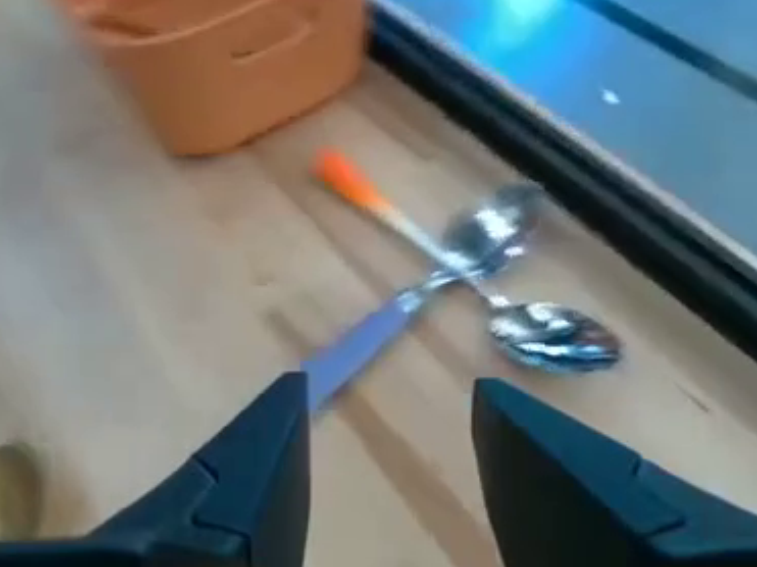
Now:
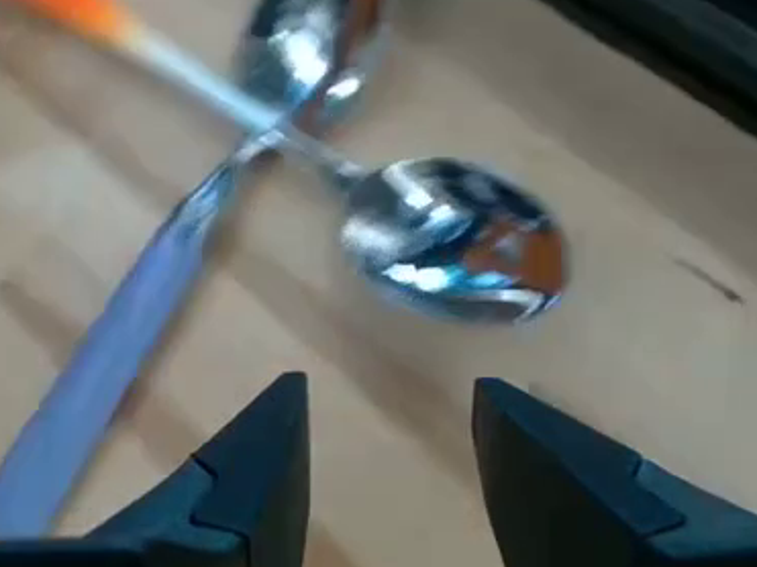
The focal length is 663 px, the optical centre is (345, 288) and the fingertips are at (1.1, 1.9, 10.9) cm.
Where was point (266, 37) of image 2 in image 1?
[470, 226]
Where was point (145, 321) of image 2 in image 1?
[365, 348]
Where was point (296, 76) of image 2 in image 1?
[483, 248]
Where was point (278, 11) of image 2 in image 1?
[477, 217]
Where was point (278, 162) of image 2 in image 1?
[460, 289]
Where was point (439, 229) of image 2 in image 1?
[557, 329]
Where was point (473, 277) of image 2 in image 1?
[579, 348]
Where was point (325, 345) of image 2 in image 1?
[469, 387]
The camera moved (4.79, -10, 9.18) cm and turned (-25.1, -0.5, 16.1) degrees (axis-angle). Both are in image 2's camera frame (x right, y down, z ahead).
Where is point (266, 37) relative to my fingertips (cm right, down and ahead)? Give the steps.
Same point in image 1: (470, 226)
Lens distortion: small
Without the rotation = (470, 226) rotated by (25.1, 0.5, -16.1) degrees = (426, -140)
Disparity in y = -140 - 37 = -177 px
Pixels from centre = -140 - 288 = -428 px
Depth = (focal length * move down - pixels from centre * move ahead) / disparity = (663 * (-10) - (-428) * 9.18) / (-177) = (-6630 - (-3929.04)) / (-177) = -2700.96 / (-177) = 15.3 cm
Right of the camera = (x - centre x) * depth / focal length = (266 - 345) * 15.3 / 663 = -1.8 cm
Down from the camera = (y - centre y) * depth / focal length = (37 - 288) * 15.3 / 663 = -5.8 cm
From the fingertips = (right, down, depth) - fingertips = (-1.8, -5.8, 15.3) - (1.1, 1.9, 10.9) = (-2.9, -7.7, 4.4) cm
Between the fingers? no
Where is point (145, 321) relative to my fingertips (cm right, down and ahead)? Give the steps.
Same point in image 1: (365, 348)
Lens distortion: small
Without the rotation = (365, 348) rotated by (25.1, 0.5, -16.1) degrees = (346, 42)
Disparity in y = 42 - 321 = -279 px
Pixels from centre = 42 - 288 = -246 px
Depth = (focal length * move down - pixels from centre * move ahead) / disparity = (663 * (-10) - (-246) * 9.18) / (-279) = (-6630 - (-2258.28)) / (-279) = -4371.72 / (-279) = 15.7 cm
Right of the camera = (x - centre x) * depth / focal length = (145 - 345) * 15.7 / 663 = -4.7 cm
Down from the camera = (y - centre y) * depth / focal length = (321 - 288) * 15.7 / 663 = 0.8 cm
From the fingertips = (right, down, depth) - fingertips = (-4.7, 0.8, 15.7) - (1.1, 1.9, 10.9) = (-5.8, -1.1, 4.8) cm
Between the fingers? no
